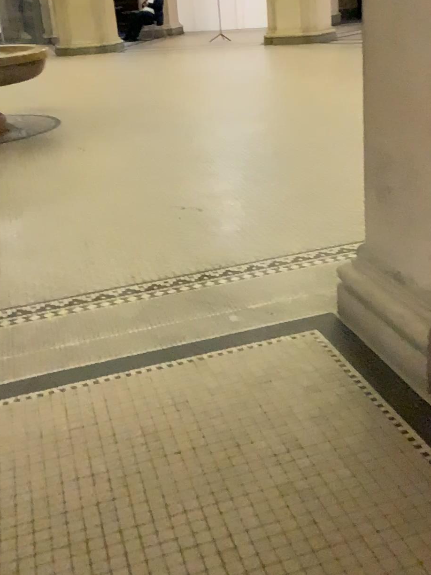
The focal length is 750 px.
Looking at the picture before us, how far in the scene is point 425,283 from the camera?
100 inches

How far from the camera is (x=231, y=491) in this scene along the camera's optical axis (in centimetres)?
212

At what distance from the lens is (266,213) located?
14.6ft

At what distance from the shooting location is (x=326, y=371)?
271 centimetres

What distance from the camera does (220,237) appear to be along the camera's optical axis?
4.13 m

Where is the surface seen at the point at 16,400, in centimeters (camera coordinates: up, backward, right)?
(-39, -271, -70)

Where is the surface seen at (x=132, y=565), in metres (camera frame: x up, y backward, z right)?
(-0.68, -1.91, -0.20)

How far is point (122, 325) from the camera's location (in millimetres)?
3215

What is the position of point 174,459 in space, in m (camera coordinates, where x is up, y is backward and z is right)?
(-0.51, -2.29, -0.12)

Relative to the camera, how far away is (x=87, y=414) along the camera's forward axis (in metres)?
2.58

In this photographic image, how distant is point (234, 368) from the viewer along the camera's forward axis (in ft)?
9.15

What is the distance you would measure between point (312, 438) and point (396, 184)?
0.92m

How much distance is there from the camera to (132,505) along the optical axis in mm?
2118
